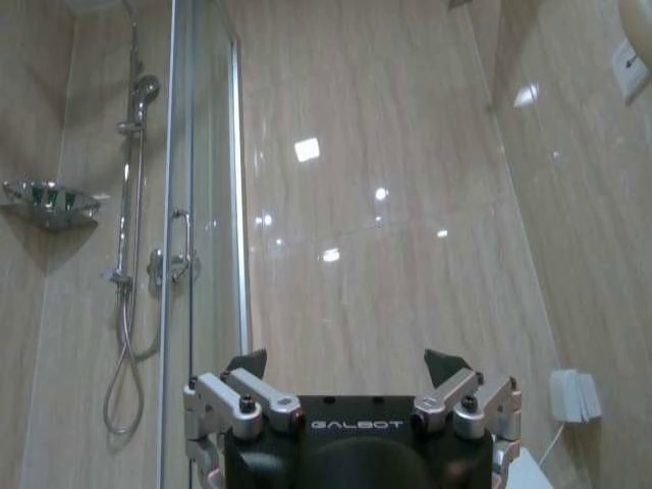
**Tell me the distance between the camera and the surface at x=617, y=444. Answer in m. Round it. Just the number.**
0.9

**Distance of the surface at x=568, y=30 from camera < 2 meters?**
Yep.

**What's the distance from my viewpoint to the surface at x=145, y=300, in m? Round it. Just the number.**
1.3

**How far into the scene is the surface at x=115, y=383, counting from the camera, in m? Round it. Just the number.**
1.3

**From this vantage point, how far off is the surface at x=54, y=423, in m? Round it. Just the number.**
1.2

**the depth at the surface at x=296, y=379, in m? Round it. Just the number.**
1.2

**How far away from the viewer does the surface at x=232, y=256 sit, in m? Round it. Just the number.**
1.3

